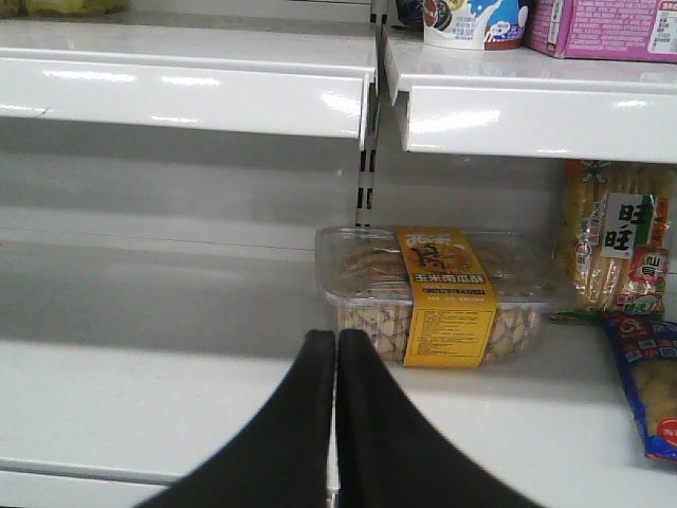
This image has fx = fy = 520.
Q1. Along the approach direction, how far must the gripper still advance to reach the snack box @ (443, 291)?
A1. 30.9 cm in the pointing direction.

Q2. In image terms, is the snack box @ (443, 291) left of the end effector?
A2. no

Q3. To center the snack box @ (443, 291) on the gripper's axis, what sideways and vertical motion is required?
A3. Move 9.7 cm right and 14.0 cm down.

